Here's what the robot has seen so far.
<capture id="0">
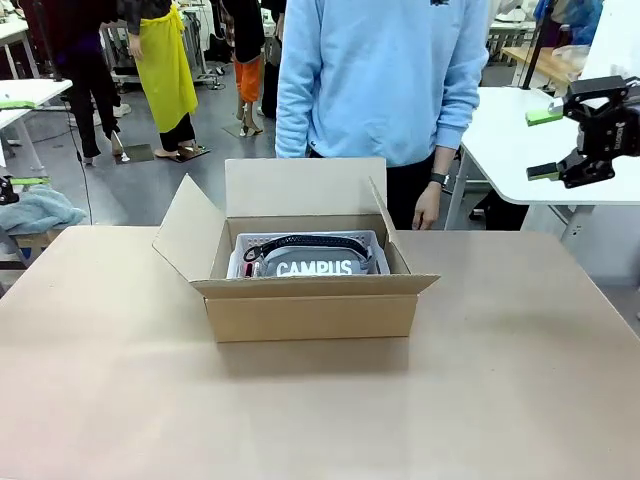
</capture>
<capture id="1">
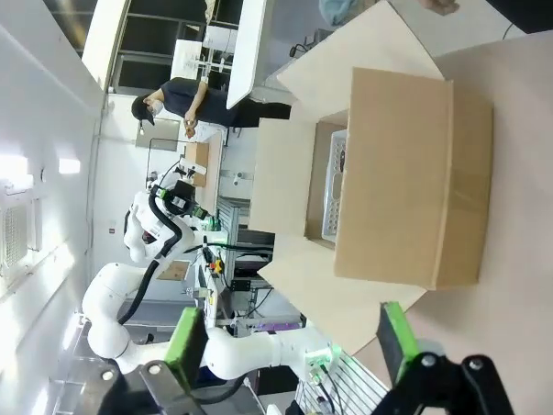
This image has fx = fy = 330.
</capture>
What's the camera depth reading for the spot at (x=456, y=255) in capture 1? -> 0.36 m
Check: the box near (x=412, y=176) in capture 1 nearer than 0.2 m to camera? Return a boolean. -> False
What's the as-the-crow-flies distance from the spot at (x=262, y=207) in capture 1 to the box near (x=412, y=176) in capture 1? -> 0.43 m
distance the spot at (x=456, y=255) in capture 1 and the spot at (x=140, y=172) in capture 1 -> 5.26 m
